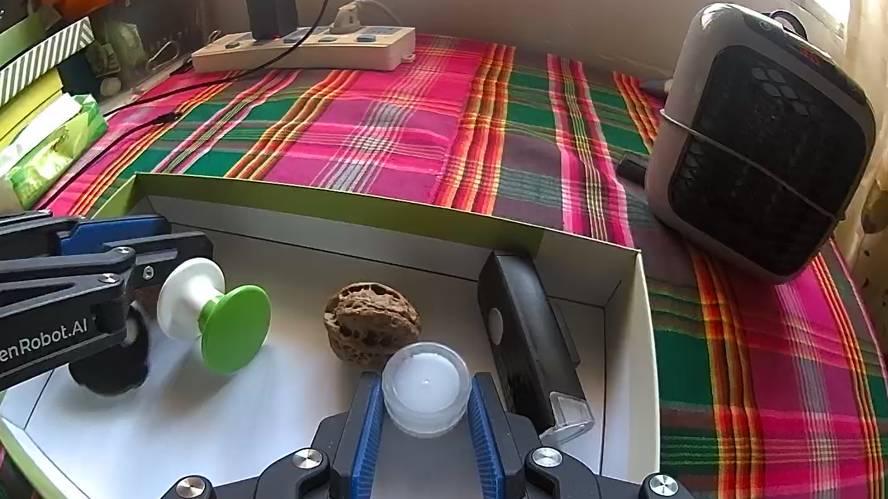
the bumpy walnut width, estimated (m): 0.03
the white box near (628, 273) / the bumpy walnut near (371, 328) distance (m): 0.09
